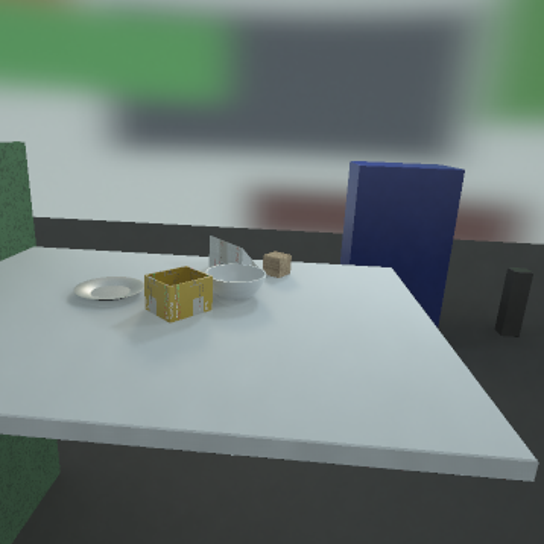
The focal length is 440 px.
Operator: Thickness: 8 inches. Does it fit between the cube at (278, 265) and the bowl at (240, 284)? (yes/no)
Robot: No
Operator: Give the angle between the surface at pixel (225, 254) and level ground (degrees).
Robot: 90
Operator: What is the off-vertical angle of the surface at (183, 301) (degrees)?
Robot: 0
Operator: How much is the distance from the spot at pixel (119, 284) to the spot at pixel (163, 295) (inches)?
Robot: 9
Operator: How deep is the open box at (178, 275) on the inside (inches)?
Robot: 3
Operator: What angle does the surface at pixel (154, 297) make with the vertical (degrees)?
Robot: 0
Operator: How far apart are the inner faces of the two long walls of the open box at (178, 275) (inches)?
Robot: 3
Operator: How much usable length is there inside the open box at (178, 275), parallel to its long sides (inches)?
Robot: 4
